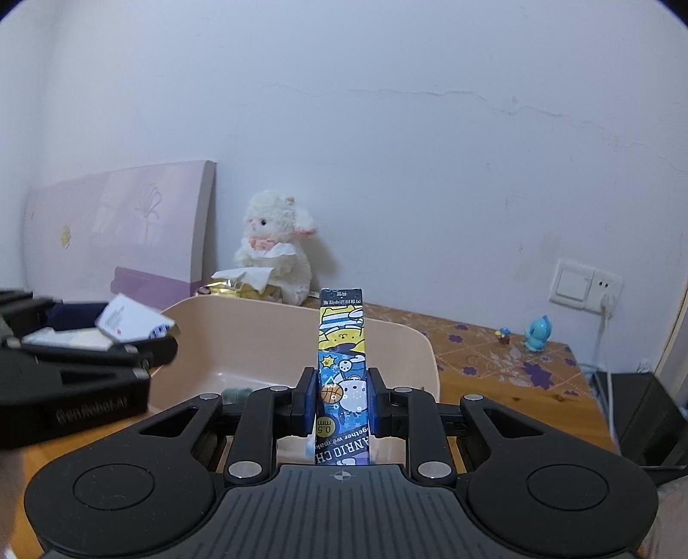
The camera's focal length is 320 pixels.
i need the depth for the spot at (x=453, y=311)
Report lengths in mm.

626

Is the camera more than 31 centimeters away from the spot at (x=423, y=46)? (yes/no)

yes

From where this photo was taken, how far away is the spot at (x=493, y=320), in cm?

60.3

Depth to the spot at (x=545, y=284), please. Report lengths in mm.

542

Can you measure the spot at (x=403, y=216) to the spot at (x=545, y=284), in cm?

31.5

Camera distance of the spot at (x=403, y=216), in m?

0.594

